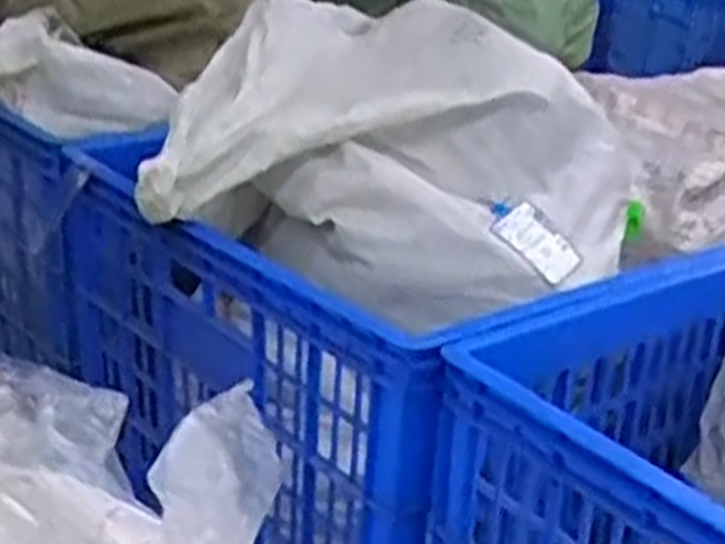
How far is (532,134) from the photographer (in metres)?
1.32

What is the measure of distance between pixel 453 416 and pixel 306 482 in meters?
0.25

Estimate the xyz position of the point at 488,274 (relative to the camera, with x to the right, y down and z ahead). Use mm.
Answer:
(135, 3, 1253)

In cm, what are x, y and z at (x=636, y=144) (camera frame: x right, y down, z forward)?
(36.0, -16.6, 154.3)

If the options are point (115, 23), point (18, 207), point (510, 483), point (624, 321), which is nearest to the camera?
point (510, 483)

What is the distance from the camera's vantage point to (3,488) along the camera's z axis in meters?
0.36

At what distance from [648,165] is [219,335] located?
1.990 ft

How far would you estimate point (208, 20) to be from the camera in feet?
5.80

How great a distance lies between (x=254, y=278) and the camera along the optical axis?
3.945 ft

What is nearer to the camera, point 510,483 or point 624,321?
point 510,483

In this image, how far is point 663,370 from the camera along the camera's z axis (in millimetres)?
1280

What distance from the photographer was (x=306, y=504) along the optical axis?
1273 mm

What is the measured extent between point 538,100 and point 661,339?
29.9 cm

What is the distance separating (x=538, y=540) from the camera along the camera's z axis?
1.04 meters

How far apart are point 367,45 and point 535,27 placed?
1.035ft

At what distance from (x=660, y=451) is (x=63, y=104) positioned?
88.3 centimetres

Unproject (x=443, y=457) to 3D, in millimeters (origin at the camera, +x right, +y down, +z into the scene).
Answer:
(77, 176, 1105)

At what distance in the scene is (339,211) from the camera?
1258 mm

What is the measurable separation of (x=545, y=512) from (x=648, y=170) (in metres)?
0.63

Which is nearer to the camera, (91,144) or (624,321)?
(624,321)

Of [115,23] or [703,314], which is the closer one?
[703,314]

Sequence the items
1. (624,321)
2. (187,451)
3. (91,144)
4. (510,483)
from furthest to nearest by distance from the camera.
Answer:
(91,144) > (624,321) > (510,483) > (187,451)

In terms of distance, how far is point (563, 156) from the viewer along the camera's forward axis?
1336 mm
